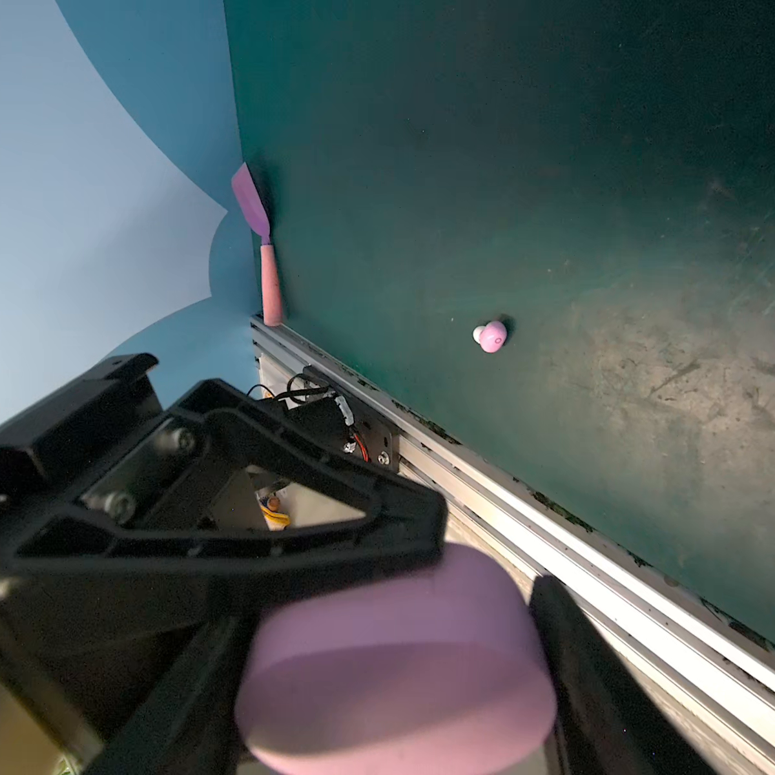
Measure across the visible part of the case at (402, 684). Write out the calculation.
Real size ≈ 5.4 cm
Opposite edges: (244, 743), (537, 634)
Size in the image = √((537 − 244)² + (743 − 634)²) = 313 px
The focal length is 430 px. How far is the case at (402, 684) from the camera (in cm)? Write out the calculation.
Distance from the camera = focal length × real size / size in the image = 430 × 5.4 / 313 = 7.4 cm
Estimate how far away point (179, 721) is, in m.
0.065
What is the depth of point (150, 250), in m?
0.643
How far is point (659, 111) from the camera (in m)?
0.198
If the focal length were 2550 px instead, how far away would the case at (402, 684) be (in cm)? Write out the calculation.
Distance from the camera = focal length × real size / size in the image = 2550 × 5.4 / 313 = 44.0 cm
